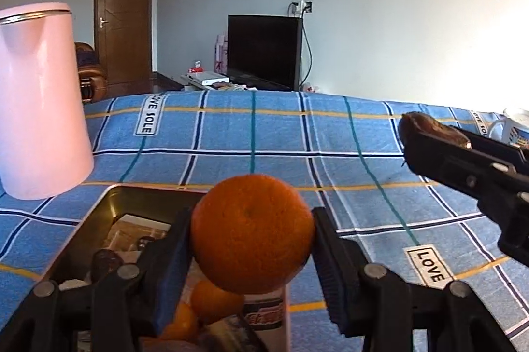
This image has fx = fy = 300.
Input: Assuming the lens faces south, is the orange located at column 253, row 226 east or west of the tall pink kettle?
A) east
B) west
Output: B) west
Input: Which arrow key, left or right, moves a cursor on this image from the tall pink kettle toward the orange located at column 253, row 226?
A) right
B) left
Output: A) right
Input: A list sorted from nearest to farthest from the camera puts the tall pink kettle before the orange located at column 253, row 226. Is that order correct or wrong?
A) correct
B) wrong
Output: B) wrong
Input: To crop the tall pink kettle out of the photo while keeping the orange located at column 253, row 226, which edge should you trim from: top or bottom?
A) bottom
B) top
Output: B) top
